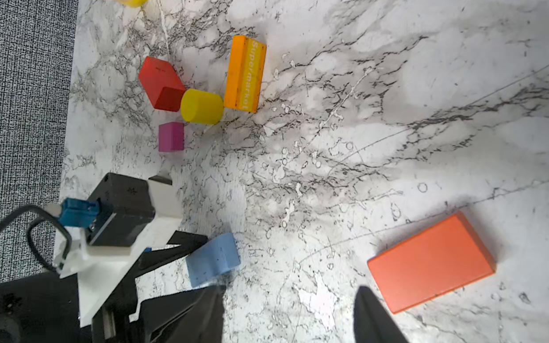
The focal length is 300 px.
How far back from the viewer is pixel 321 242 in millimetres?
224

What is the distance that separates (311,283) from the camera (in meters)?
0.231

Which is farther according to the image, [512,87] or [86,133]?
[86,133]

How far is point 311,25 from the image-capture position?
225 mm

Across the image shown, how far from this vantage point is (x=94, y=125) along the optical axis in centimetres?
52.5

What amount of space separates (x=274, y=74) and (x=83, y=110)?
472mm

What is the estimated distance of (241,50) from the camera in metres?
0.239

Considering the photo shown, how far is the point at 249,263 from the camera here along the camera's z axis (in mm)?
274

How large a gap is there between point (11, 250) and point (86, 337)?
1.977 feet

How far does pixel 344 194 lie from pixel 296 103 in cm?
7.8

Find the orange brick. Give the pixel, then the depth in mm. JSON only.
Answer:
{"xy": [429, 263], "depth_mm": 162}

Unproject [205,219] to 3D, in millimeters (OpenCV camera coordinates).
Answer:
(-70, 44, 317)

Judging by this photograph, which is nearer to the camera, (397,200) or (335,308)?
(397,200)

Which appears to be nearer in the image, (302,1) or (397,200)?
(397,200)

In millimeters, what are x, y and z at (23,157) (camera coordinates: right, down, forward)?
(-524, -32, 651)

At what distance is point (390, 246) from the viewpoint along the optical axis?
0.624 ft

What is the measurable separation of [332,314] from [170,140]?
9.09 inches

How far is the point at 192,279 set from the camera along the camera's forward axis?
0.306 meters
